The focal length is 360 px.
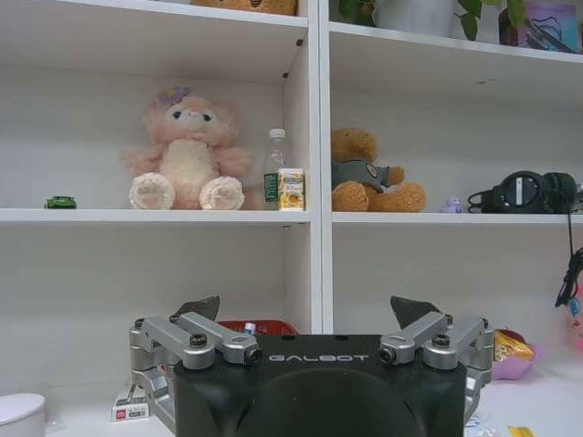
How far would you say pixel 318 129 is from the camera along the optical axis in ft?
2.086

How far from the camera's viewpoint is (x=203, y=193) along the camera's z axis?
62.2 centimetres

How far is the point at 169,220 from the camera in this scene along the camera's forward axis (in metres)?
0.569

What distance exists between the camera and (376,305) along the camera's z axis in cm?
89.4

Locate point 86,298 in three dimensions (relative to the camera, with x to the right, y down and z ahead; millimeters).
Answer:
(-426, 167, 747)

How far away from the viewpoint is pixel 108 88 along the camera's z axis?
78.8 cm

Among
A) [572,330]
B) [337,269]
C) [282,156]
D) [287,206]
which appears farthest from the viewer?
[572,330]

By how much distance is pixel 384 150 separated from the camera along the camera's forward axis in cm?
92.4

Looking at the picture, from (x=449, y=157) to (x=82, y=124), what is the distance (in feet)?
2.923

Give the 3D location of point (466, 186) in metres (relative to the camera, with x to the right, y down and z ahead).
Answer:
(0.467, -0.086, 0.971)

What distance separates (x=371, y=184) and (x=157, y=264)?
19.20 inches

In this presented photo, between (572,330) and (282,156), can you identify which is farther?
(572,330)

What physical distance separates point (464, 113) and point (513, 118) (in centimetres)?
15.7

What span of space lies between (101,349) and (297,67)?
70.7 centimetres

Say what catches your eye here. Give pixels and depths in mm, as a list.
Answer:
- toy car [60,204]: 557 mm

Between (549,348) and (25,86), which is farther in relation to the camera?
(549,348)

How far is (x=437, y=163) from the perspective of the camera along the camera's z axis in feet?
3.135

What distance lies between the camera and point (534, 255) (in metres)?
1.000
